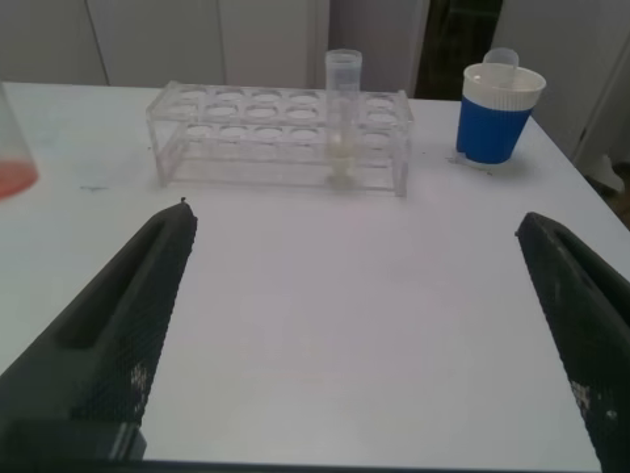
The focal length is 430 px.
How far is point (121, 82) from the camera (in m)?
1.403
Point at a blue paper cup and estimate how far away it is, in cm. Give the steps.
Location: (503, 87)
Edge pixels: (495, 163), (506, 65)
Size in pixels = √((506 - 495)² + (163 - 65)²) = 99 px
Actual size ≈ 9.7 cm
Depth = focal length · actual size / size in pixels = 430 · 9.7 / 99 = 42.1 cm
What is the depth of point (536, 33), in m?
1.405
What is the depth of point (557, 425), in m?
0.242
